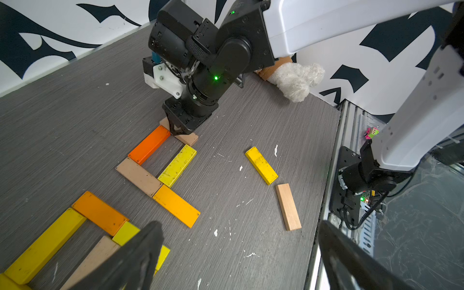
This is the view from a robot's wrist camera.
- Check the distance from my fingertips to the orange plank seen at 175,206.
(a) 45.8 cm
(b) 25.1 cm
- (b)
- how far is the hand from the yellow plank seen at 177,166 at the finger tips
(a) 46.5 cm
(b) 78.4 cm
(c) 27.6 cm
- (c)
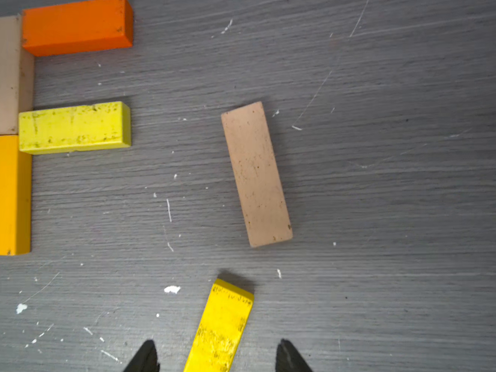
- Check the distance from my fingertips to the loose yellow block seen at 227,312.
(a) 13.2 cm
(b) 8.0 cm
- (b)
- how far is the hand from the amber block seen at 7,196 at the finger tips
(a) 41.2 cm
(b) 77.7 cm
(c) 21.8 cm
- (c)
